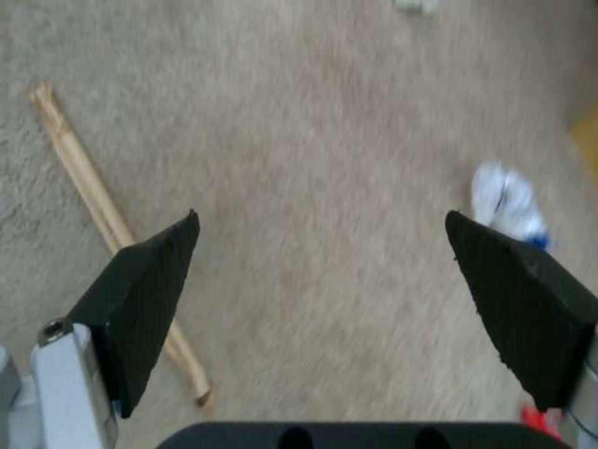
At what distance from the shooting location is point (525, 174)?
44.5 centimetres

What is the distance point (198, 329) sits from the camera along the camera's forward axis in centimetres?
23.8

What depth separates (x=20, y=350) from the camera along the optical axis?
19.6 centimetres

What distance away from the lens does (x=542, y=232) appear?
41.3cm

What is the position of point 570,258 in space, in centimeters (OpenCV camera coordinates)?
(39.9, 3.8, 43.8)

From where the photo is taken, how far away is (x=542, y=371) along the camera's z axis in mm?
80

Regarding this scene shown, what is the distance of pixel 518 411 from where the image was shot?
34.0 centimetres

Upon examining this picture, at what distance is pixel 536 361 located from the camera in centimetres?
8.2

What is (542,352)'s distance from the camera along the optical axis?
0.080 m

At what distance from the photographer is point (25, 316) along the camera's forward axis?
20.1 cm
